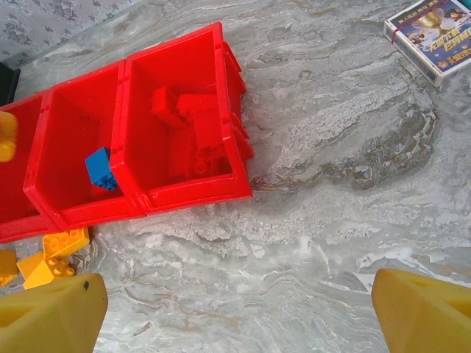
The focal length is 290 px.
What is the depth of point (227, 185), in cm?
27.0
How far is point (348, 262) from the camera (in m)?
0.253
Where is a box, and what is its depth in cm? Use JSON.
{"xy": [430, 32], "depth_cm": 27.7}
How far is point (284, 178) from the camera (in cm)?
30.0
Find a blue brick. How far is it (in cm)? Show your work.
Position in the image: (100, 174)
Edges: (95, 152), (105, 187)
Apparent size = √((105 − 95)² + (187 − 152)²) = 36 px
Real size ≈ 4.6 cm
Depth = focal length × real size / apparent size = 290 × 4.6 / 36 = 37.1 cm
